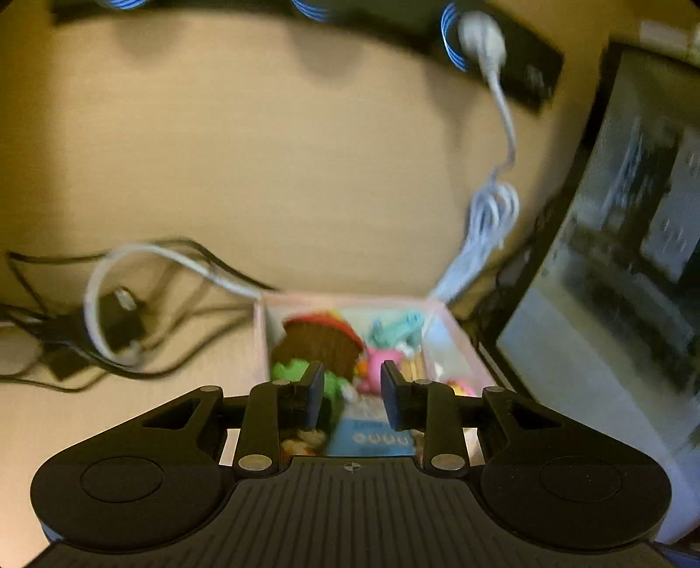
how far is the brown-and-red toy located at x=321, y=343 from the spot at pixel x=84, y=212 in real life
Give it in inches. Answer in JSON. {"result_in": 10.0}
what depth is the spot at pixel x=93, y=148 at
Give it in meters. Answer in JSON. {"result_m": 0.195}
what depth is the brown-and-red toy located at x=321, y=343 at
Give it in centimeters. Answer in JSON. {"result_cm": 26.4}
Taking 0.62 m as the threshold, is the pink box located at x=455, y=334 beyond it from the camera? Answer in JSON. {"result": false}
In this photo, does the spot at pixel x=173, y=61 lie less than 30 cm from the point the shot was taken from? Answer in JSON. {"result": true}
